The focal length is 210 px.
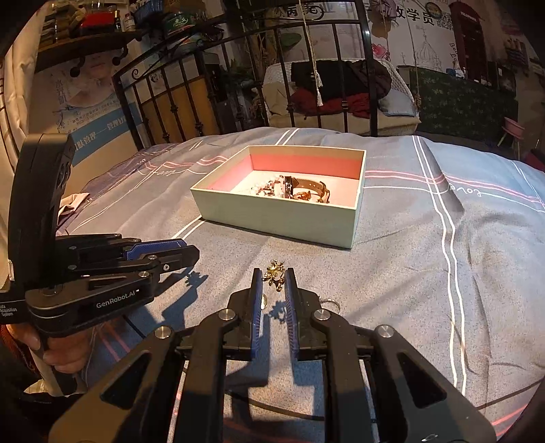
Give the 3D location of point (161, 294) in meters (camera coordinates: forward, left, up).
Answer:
(0.179, 0.109, -0.074)

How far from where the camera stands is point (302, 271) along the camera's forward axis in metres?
0.18

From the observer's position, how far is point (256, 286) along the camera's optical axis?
0.10 metres

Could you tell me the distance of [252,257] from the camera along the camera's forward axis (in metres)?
0.21

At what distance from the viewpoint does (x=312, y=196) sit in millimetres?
281

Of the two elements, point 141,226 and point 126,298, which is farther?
point 141,226

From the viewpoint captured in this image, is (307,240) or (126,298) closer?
(126,298)

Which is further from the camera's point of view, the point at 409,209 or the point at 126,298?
the point at 409,209

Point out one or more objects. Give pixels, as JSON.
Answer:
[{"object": "silver ring", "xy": [329, 300]}]

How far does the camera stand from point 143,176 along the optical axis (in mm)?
496

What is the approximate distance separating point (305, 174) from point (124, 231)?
31.3cm

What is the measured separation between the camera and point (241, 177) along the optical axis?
1.138 ft

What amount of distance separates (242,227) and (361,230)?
0.14m

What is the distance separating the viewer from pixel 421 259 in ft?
0.52

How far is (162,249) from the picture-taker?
161mm

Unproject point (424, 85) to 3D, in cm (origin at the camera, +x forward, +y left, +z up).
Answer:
(137.1, -156.9, 138.3)

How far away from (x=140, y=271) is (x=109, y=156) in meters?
1.15

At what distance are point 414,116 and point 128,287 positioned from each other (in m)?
1.53
